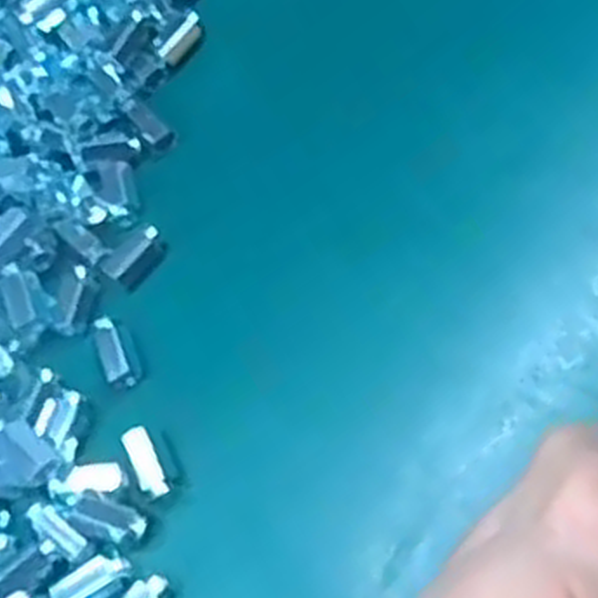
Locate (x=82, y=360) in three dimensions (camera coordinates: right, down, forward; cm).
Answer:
(-6.7, 1.8, 34.9)

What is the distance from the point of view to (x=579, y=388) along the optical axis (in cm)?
32.1

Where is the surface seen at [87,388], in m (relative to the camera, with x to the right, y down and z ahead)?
(-0.065, 0.027, 0.347)

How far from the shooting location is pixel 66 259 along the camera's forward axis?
1.180 feet

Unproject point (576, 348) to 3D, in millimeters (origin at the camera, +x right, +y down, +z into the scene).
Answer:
(87, 16, 324)

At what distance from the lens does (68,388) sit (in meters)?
0.346

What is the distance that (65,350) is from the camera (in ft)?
1.149

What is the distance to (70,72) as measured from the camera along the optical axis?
383mm

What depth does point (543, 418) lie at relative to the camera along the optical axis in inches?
12.78

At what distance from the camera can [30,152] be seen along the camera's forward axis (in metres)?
0.371

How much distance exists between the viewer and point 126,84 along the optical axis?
381 millimetres

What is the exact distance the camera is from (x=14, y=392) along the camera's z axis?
344mm
